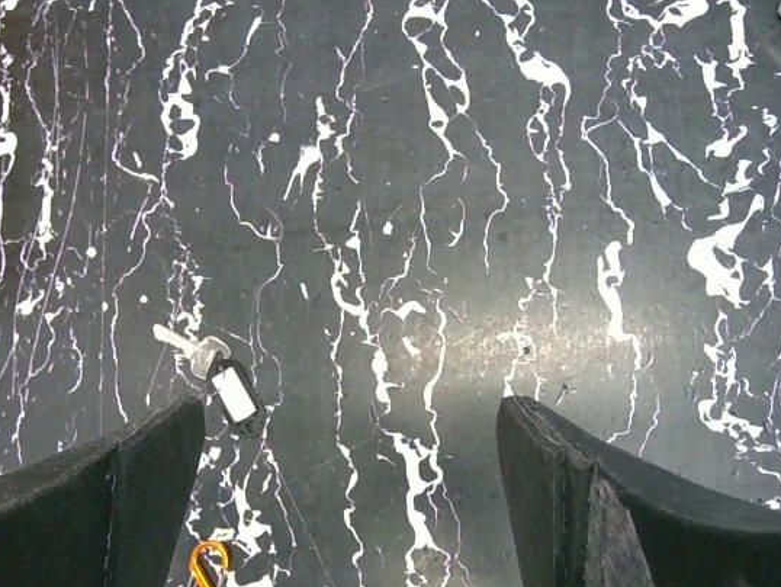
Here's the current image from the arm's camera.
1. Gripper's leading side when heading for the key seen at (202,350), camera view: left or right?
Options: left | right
left
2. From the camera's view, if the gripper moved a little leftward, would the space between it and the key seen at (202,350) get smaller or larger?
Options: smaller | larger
smaller
